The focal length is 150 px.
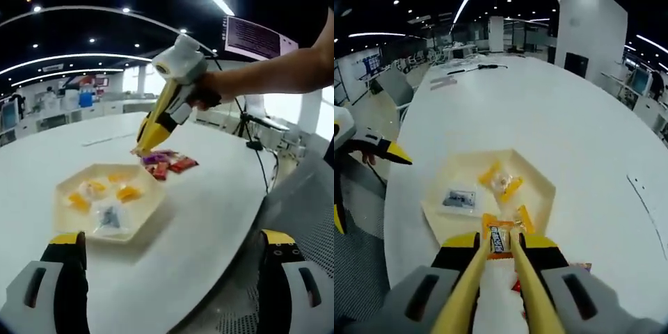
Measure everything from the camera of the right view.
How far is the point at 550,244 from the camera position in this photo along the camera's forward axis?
8.2 centimetres

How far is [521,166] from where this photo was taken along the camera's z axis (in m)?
0.27

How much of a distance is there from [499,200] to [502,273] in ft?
0.39

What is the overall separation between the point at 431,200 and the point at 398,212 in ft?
0.29

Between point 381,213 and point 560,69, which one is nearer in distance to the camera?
point 381,213

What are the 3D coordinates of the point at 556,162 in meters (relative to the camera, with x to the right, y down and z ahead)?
(0.122, -0.010, 0.309)

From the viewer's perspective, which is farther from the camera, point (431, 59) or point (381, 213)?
point (431, 59)

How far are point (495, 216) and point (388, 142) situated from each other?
0.21m

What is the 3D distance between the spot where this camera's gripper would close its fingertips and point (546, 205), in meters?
0.12

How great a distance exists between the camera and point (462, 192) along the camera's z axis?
239 mm

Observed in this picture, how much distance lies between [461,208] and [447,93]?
550 millimetres

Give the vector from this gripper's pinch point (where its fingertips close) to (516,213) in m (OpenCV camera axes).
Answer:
(0.012, 0.016, 0.092)

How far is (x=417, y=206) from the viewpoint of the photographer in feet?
0.78

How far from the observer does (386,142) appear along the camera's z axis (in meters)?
0.18

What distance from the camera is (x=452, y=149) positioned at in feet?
1.08

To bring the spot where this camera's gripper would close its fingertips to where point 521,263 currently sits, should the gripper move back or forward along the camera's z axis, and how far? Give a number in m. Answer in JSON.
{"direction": "back", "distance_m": 0.061}

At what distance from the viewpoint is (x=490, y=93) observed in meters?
0.54

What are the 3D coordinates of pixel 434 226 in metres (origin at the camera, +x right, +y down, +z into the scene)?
(-0.101, 0.089, 0.194)

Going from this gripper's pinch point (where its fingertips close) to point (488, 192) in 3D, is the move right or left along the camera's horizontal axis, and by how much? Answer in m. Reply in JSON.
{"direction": "left", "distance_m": 0.032}

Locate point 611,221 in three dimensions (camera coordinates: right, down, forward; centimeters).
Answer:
(21.9, 10.7, 21.5)

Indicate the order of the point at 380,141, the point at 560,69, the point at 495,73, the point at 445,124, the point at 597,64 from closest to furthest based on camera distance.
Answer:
the point at 380,141
the point at 445,124
the point at 495,73
the point at 560,69
the point at 597,64

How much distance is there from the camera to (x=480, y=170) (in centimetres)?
28.1

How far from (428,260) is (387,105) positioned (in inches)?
144.64

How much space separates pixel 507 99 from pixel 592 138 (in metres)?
0.33

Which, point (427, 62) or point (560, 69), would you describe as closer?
point (560, 69)

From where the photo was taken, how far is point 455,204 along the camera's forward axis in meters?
0.23

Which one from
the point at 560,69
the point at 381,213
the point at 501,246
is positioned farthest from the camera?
the point at 560,69
